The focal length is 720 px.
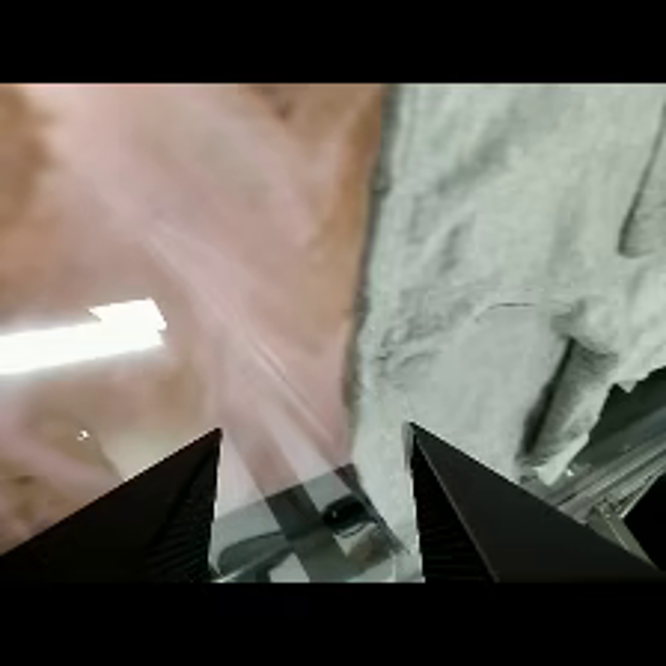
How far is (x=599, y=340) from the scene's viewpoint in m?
0.41

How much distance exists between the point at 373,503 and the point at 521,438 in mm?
130

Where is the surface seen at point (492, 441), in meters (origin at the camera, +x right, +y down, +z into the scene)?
(0.110, 0.059, 0.434)

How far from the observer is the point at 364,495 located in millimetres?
373

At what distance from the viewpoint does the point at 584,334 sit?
1.317 ft

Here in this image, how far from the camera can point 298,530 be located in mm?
355

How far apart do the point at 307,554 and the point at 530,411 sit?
16.6cm

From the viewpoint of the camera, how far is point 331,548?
1.289ft

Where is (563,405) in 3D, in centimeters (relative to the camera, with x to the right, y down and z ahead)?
(16.0, 3.9, 45.1)

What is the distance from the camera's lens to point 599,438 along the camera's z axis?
0.54 metres

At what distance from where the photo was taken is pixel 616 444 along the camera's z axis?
57.9 centimetres

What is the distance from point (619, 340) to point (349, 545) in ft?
0.67

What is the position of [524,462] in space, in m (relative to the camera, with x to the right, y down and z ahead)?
(0.147, 0.081, 0.490)

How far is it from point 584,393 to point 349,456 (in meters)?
0.19

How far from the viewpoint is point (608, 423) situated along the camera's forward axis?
0.54 metres

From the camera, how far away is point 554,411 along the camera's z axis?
0.46 m
